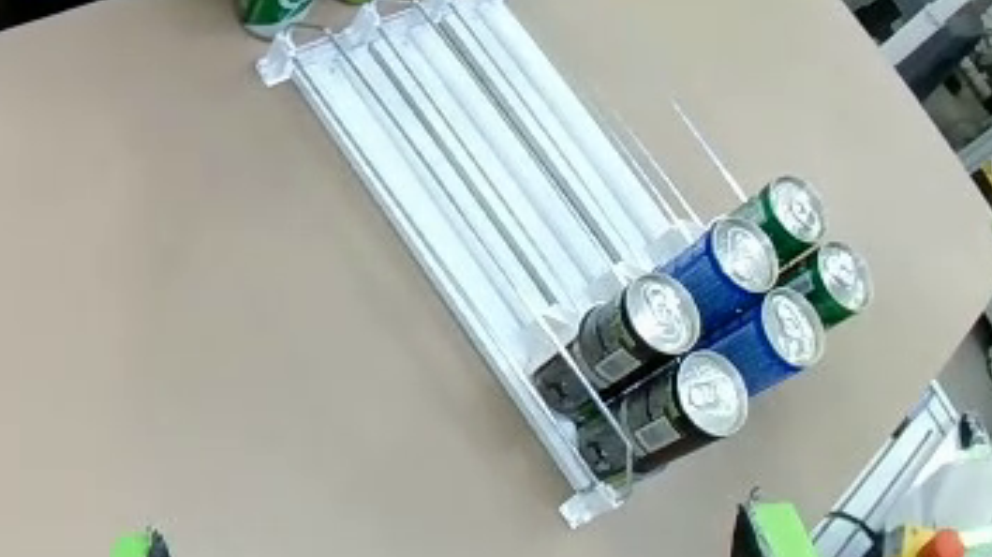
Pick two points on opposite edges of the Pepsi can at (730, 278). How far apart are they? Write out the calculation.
Physical size: about 5.2 cm
Edges: (699, 239), (752, 305)
Apparent size = sqrt((752 - 699)^2 + (305 - 239)^2) = 85 px
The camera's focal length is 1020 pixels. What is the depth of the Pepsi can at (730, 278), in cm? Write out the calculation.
Distance from the camera = focal length * physical size / apparent size = 1020 * 5.2 / 85 = 62.4 cm
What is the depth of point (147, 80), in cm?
65.5
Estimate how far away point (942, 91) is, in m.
2.56
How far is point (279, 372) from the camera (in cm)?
60.4
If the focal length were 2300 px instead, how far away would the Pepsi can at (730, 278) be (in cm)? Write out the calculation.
Distance from the camera = focal length * physical size / apparent size = 2300 * 5.2 / 85 = 140.7 cm
